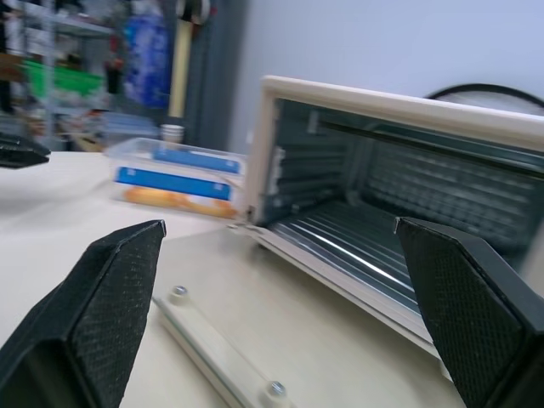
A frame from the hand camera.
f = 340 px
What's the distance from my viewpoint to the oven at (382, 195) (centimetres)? 48.4 centimetres.
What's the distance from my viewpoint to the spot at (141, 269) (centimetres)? 8.3 centimetres.
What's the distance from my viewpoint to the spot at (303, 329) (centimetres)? 26.3 centimetres.
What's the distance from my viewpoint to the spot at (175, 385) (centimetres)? 20.5 centimetres.
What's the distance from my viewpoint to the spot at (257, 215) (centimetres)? 36.5 centimetres.
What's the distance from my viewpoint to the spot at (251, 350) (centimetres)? 23.4 centimetres.
